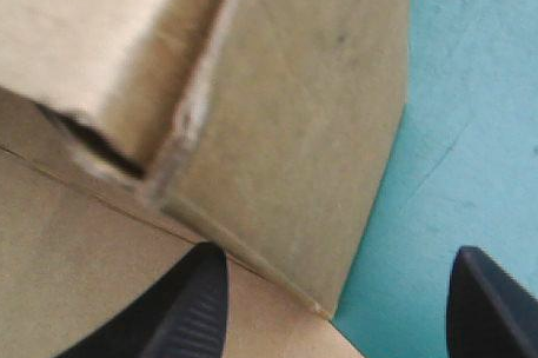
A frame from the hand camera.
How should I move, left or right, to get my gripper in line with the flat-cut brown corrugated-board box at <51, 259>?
left
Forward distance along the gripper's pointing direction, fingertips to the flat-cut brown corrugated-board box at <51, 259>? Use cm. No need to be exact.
12
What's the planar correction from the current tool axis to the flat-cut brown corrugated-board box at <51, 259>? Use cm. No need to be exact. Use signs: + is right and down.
-13, 7
